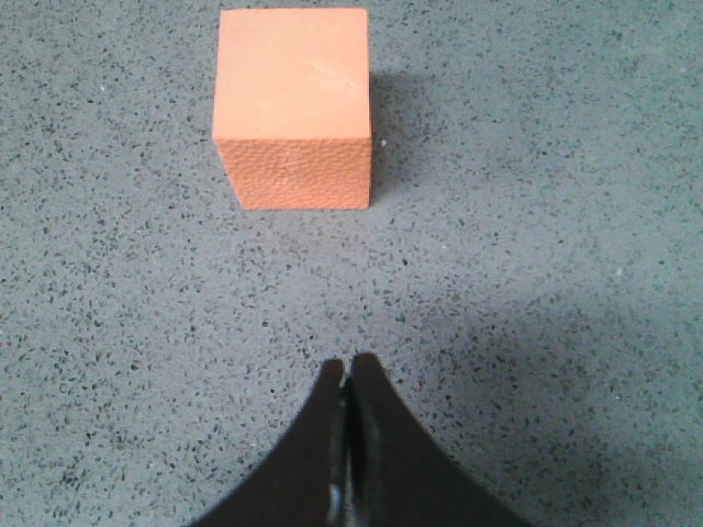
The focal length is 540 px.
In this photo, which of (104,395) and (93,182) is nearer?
(104,395)

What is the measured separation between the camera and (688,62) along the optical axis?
0.289 meters

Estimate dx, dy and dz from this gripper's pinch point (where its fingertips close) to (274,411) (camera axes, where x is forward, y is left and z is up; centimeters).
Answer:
(10.3, 3.3, -3.3)

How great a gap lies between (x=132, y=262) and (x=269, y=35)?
11.5 centimetres

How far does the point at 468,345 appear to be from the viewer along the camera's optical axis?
230mm

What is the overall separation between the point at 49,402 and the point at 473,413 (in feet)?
0.561

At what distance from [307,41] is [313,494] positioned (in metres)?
0.188

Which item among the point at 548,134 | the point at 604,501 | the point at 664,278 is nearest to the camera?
the point at 604,501

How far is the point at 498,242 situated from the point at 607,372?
71mm

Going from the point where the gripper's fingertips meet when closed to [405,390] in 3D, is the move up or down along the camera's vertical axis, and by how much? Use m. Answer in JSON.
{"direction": "down", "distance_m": 0.025}

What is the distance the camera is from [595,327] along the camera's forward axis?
0.233 meters

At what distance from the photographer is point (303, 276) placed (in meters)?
0.242

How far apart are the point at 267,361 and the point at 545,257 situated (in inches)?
5.18

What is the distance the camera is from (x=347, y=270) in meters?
0.243

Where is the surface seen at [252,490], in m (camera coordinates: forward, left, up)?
(0.068, 0.012, -0.030)

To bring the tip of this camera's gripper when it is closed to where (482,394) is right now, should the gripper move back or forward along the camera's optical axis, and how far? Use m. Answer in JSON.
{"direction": "forward", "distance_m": 0.105}

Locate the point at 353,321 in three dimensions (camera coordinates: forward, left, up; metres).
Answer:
(0.234, -0.002, -0.030)

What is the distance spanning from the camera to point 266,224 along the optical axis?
252 millimetres

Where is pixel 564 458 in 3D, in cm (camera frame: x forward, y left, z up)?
(21.3, -8.4, -8.1)

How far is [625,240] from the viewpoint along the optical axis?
0.249 metres

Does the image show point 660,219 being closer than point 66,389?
No

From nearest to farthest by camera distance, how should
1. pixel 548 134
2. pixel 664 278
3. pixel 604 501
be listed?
pixel 604 501
pixel 664 278
pixel 548 134

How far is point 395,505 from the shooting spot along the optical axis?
6.4 centimetres

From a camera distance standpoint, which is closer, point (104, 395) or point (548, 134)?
point (104, 395)

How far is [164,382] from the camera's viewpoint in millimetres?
223

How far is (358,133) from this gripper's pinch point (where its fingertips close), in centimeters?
11.2

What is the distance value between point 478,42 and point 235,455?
23.8 centimetres
